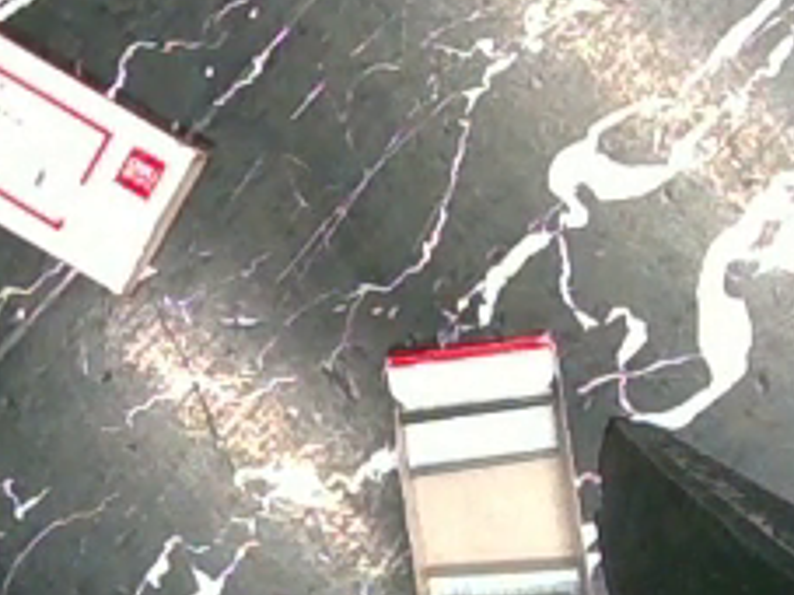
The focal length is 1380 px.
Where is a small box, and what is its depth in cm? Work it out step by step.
Position in the image: (36, 152)
Endpoints: (4, 227), (86, 84)
Size in pixels = √((86 − 4)² + (227 − 84)²) = 165 px
Physical size ≈ 3.9 cm
Distance from the camera = focal length × physical size / size in pixels = 1380 × 3.9 / 165 = 32.6 cm
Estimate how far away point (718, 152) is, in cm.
31.0
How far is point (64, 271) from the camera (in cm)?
33.8
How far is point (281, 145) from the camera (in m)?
0.327
